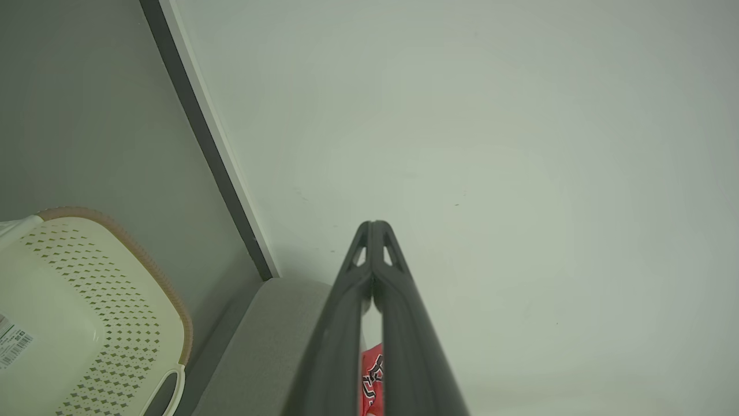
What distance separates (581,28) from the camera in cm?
41.7

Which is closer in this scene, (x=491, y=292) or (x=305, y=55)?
(x=305, y=55)

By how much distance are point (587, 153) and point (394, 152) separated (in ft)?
1.177

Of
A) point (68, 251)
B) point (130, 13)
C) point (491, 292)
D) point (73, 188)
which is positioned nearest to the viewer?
point (68, 251)

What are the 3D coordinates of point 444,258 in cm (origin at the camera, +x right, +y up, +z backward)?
(17.5, -9.2, -67.0)

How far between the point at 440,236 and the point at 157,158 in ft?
2.000

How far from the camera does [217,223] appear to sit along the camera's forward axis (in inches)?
26.58

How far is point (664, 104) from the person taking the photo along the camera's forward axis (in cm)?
44.4

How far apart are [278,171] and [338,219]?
179 millimetres

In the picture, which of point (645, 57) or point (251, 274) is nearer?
point (645, 57)

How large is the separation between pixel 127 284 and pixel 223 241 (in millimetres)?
338

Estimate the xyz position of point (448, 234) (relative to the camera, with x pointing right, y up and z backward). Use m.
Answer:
(0.174, -0.033, -0.635)

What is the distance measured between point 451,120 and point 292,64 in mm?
317

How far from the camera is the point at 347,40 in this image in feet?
1.618

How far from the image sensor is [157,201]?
524mm

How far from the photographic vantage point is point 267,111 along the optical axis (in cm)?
56.5

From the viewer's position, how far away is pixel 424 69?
0.482 metres

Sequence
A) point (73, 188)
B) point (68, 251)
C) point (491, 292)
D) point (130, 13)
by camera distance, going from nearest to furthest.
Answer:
point (68, 251)
point (73, 188)
point (130, 13)
point (491, 292)

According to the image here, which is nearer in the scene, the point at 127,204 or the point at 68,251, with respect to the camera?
the point at 68,251

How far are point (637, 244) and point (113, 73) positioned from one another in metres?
1.071

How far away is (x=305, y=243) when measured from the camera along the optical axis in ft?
2.429

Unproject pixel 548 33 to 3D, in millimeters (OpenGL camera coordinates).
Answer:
(280, 296, -425)

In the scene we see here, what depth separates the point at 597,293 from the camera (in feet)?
2.175
